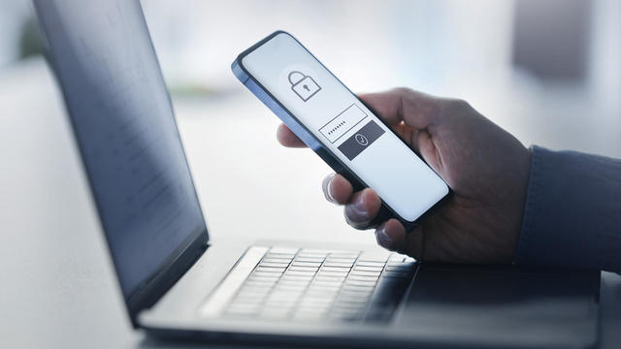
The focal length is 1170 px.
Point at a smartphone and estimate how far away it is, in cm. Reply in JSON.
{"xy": [340, 126], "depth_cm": 72.3}
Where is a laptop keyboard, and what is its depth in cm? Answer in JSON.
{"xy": [323, 286], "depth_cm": 61.3}
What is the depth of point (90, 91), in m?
0.57
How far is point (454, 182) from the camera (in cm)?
72.6
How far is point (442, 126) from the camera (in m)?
0.74
